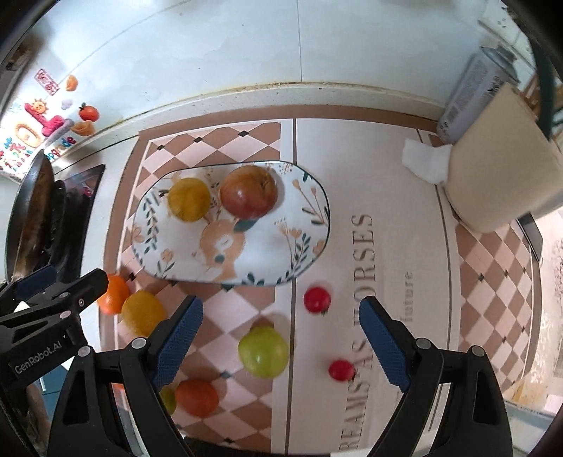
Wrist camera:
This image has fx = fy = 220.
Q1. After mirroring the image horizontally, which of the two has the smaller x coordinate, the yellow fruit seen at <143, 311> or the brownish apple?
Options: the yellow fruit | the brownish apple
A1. the brownish apple

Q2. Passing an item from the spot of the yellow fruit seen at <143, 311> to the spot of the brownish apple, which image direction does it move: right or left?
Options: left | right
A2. right

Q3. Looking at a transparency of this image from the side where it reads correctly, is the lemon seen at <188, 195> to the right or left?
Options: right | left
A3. left

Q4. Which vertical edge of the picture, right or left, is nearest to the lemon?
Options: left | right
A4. left

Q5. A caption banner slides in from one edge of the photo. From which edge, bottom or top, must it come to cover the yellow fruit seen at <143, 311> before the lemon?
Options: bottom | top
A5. bottom

